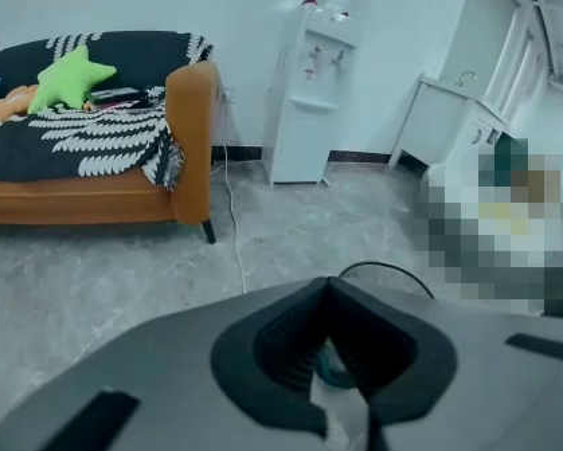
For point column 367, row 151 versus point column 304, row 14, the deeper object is point column 367, row 151.
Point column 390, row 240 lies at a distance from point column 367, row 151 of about 86 cm.
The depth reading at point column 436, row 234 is 90 cm.
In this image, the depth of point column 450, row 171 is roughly 97 cm.
